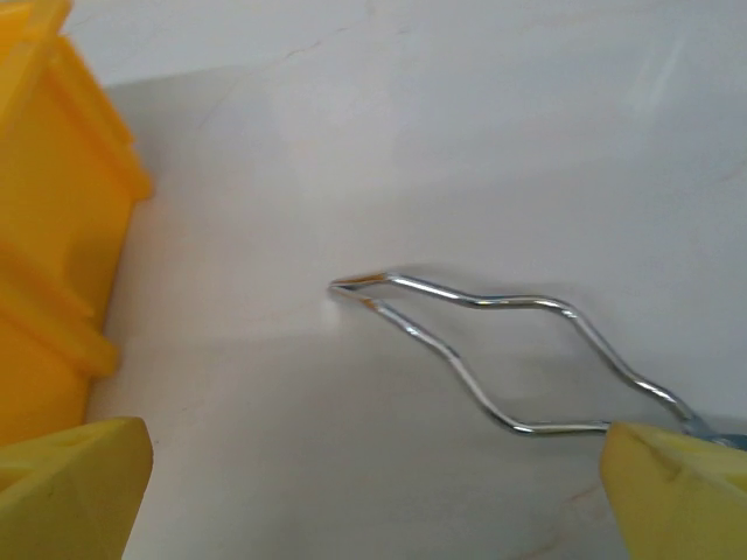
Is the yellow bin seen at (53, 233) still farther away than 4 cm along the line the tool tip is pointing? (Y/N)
Y
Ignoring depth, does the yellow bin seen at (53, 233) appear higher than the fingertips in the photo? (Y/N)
Y
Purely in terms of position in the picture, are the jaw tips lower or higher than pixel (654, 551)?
higher
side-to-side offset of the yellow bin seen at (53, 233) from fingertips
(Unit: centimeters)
left by 10.8 cm
